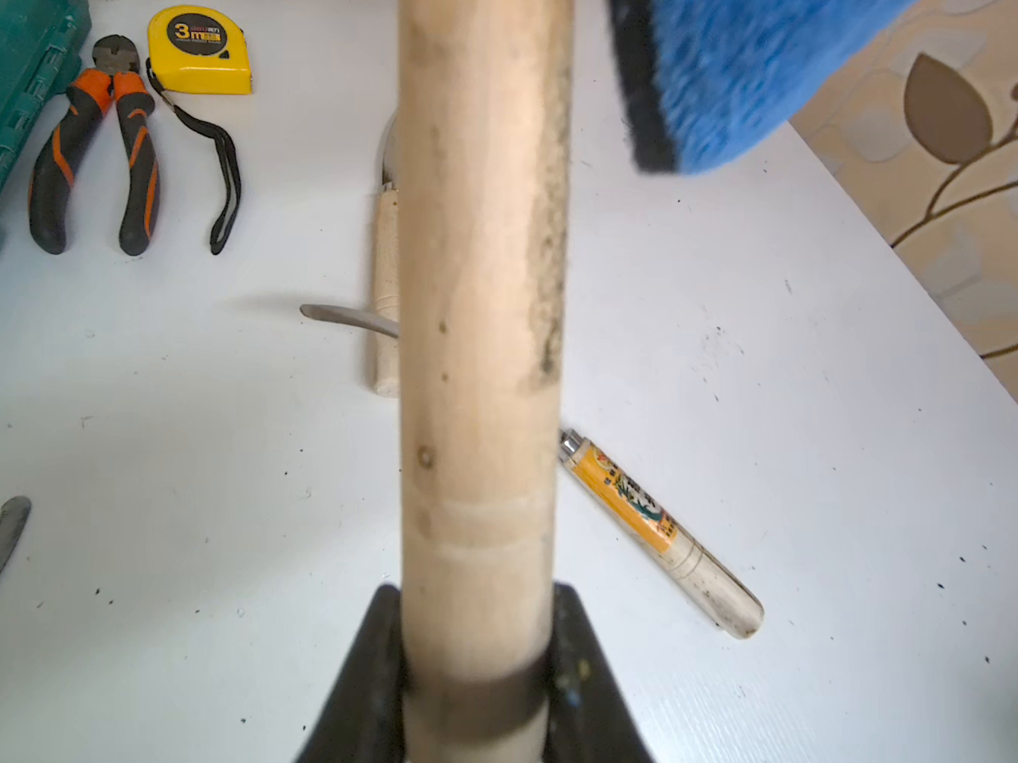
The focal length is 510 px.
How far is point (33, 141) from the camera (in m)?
0.290
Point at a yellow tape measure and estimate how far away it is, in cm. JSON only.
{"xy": [198, 44], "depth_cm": 32.5}
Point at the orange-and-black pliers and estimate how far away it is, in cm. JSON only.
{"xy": [111, 82], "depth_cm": 30.6}
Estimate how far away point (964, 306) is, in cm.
52.4
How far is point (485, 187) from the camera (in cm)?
5.4
